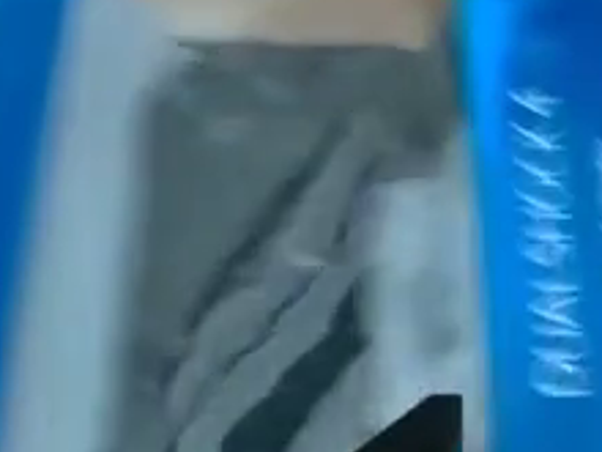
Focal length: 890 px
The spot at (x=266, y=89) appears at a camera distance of 244 millimeters.
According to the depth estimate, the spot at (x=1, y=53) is 240 millimeters from the camera.
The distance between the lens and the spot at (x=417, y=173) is 232 millimeters.
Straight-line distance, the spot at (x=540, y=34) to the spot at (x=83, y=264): 127 millimeters.
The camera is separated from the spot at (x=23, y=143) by 230 millimeters.
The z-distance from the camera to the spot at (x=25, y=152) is 229 millimeters.
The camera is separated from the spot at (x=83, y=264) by 221 millimeters.
